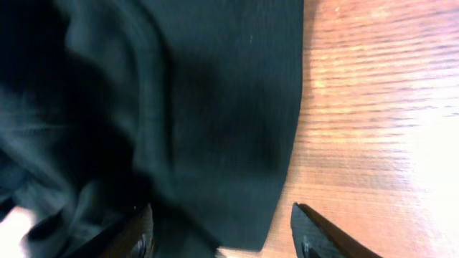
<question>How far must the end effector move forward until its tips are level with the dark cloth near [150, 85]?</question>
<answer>about 43 millimeters</answer>
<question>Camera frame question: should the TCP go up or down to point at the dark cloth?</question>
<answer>up</answer>
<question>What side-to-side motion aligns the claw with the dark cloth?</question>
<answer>left 38 millimeters</answer>
